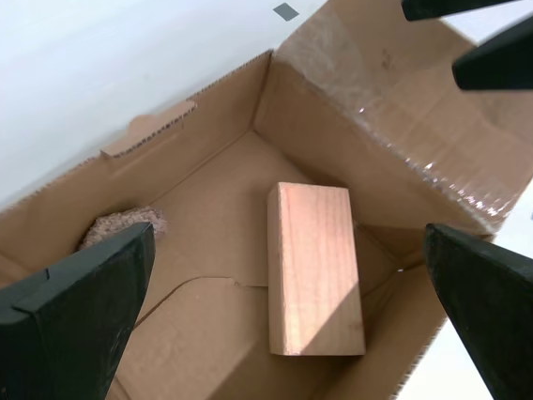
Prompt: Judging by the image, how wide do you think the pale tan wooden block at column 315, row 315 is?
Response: Around 7 centimeters, I'd say.

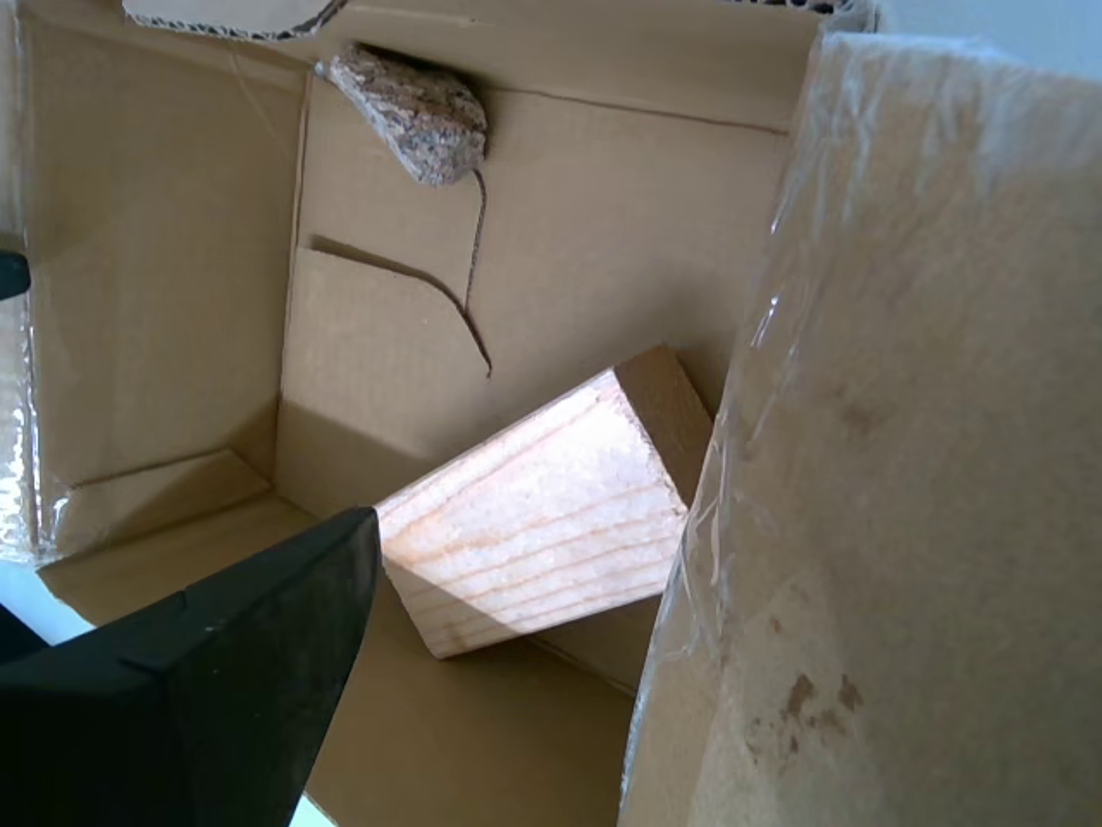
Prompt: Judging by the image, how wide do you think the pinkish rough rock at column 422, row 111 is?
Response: Around 5 centimeters, I'd say.

